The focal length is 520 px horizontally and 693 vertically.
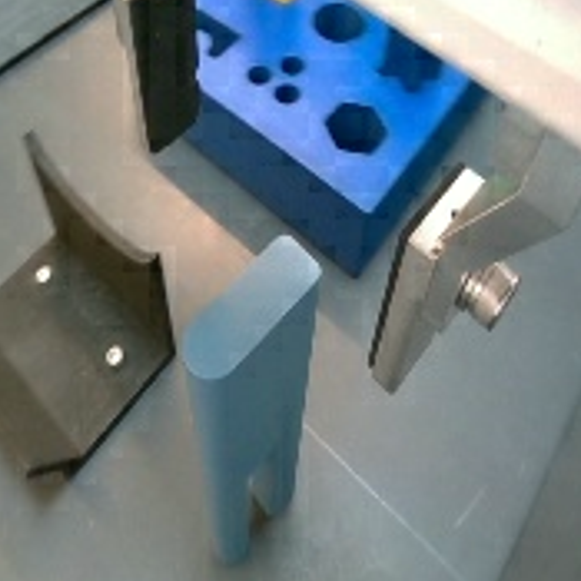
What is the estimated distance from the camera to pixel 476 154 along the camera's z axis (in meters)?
0.44

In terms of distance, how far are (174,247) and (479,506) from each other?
0.24 m

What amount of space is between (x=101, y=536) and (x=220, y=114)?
0.758ft

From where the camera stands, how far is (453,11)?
0.08 m

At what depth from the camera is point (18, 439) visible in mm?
264

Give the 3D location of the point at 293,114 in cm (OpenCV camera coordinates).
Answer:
(0.2, -9.3, 37.2)

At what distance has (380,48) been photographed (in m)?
0.41

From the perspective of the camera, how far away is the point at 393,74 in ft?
1.30

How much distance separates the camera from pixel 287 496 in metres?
0.28

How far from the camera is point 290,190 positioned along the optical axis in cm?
37.1

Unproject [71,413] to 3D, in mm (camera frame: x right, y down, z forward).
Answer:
(-133, 56, 301)

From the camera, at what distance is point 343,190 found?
1.114 ft

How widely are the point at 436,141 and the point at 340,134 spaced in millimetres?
70

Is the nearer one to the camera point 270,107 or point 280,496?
point 280,496

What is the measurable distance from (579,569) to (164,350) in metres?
0.24

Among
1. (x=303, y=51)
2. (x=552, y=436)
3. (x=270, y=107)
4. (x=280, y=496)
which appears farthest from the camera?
(x=303, y=51)

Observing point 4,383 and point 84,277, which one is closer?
point 4,383

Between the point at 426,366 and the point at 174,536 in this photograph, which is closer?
the point at 174,536

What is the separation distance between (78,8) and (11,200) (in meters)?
0.19

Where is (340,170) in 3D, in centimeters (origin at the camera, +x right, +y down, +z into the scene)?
(3.2, -5.9, 34.8)

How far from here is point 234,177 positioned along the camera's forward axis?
40.9 cm

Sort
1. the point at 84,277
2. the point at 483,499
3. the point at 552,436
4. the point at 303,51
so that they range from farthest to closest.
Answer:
the point at 303,51
the point at 84,277
the point at 552,436
the point at 483,499

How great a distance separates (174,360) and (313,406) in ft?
0.30
